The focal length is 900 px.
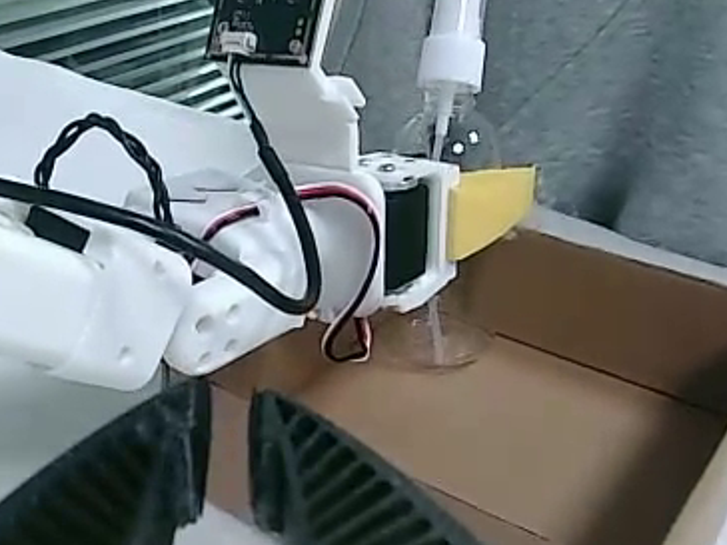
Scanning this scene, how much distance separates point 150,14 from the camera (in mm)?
1027

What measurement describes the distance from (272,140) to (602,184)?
27.0 centimetres

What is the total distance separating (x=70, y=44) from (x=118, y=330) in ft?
2.663

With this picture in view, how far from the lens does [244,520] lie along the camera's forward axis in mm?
287

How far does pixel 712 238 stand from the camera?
47.3cm

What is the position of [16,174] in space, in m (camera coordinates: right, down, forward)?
(-0.194, -0.055, 0.490)

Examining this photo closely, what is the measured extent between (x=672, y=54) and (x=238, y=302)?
297mm

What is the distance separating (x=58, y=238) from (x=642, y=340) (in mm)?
236

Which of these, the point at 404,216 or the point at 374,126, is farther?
the point at 374,126

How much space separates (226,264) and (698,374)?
0.686 ft

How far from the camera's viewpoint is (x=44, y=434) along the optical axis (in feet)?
1.034

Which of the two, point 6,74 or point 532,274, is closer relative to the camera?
point 532,274

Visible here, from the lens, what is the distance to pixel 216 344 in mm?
232

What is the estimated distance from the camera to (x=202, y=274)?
0.761 ft

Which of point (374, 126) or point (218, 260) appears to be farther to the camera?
point (374, 126)

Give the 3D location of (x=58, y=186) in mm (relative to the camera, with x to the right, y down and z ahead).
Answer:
(-168, -48, 484)

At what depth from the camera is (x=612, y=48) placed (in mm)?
461

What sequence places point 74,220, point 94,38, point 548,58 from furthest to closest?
point 94,38, point 548,58, point 74,220

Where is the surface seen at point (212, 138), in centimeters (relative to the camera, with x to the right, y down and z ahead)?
(-9.4, -8.4, 55.9)

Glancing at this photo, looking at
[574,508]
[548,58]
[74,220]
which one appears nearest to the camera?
[74,220]

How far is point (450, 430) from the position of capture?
0.338 meters

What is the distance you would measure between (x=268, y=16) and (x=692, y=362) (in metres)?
0.208

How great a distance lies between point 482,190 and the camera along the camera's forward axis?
0.311 m
